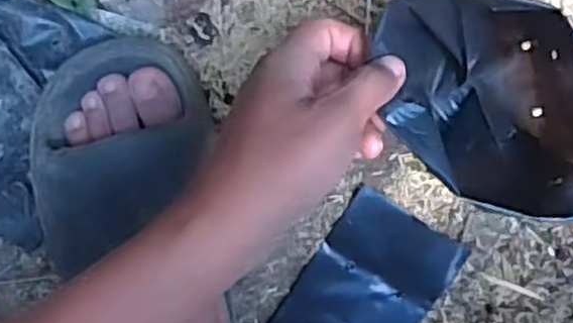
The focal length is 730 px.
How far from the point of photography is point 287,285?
53.6 centimetres

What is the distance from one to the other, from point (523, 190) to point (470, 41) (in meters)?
0.094

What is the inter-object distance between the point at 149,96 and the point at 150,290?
0.625 feet

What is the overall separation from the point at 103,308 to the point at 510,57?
0.274m

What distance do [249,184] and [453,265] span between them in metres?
0.264

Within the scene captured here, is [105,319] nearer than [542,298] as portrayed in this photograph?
Yes

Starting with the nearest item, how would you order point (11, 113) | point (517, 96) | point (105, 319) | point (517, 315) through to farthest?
point (105, 319) → point (517, 96) → point (11, 113) → point (517, 315)

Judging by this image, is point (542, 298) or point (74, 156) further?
point (542, 298)

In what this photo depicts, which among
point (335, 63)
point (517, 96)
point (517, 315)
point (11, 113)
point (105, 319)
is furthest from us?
point (517, 315)

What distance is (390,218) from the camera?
1.672ft

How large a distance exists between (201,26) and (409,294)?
9.43 inches

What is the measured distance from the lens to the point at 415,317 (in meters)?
0.532

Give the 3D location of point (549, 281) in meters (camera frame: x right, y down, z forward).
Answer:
(0.185, 0.084, 0.513)

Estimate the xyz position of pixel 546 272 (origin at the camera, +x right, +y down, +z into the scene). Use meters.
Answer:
(0.183, 0.078, 0.513)

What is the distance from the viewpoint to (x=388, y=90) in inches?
13.53

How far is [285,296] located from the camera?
53.8cm

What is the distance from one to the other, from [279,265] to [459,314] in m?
0.137

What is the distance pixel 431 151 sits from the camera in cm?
35.3

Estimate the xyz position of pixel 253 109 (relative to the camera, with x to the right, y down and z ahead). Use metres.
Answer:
(-0.014, -0.023, 0.322)

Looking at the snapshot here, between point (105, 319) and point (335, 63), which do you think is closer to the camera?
point (105, 319)

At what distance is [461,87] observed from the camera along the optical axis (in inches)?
17.45

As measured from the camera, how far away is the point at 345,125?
12.59 inches

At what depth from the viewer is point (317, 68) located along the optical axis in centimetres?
35.4
